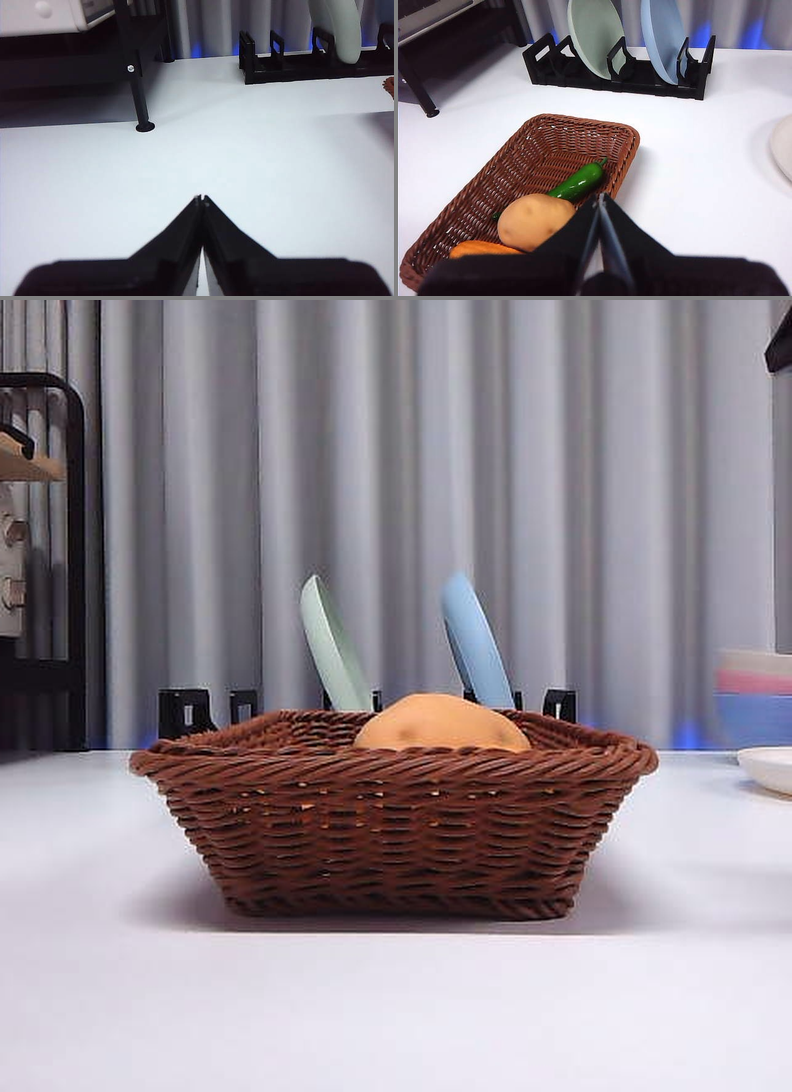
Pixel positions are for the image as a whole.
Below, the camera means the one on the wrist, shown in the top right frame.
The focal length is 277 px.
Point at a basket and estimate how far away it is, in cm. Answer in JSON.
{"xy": [530, 145], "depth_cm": 45.3}
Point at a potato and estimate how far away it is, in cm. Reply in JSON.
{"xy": [535, 220], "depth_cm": 30.1}
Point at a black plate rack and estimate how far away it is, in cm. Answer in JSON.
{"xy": [620, 67], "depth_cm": 65.0}
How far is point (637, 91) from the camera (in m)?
0.60
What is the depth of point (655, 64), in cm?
50.1
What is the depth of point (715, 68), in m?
0.64
